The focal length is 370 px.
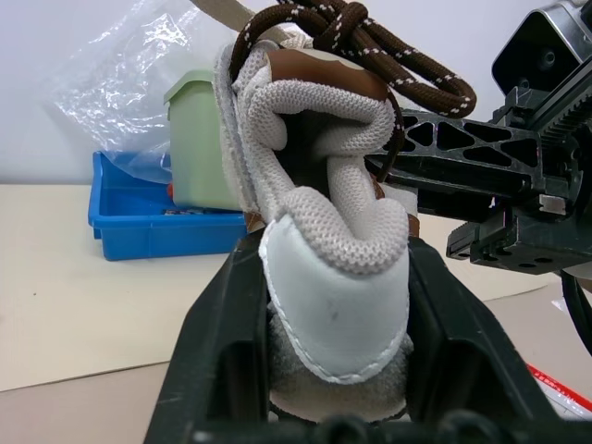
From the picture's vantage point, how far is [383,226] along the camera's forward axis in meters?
0.063

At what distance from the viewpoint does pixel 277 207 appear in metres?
0.069

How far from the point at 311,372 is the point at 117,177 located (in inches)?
21.41

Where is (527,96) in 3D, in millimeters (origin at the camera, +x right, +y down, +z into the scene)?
(83, -44, 128)

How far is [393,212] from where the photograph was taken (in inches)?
2.59

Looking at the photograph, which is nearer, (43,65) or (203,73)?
(203,73)

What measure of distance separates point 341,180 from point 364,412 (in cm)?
4.5

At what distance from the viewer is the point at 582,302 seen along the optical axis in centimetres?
15.2

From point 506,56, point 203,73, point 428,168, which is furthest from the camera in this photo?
point 203,73

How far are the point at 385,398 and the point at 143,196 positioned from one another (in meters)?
0.541

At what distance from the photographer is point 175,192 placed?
1.514ft

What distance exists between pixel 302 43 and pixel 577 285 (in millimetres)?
157

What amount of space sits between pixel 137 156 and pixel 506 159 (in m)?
0.513

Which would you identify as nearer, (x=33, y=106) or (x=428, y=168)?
(x=428, y=168)

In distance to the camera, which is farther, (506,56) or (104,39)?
(104,39)

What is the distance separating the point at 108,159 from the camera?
51.2 cm

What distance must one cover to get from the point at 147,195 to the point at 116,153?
7.4 cm

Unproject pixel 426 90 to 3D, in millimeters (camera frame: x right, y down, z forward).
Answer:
(26, -26, 72)

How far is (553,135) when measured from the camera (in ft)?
0.378

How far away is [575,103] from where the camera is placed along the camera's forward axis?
10.6 cm

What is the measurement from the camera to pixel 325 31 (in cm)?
7.3

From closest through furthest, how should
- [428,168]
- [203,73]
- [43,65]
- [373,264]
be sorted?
[373,264] → [428,168] → [203,73] → [43,65]

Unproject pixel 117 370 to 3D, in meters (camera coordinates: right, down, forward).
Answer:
(-0.141, 0.120, 0.286)
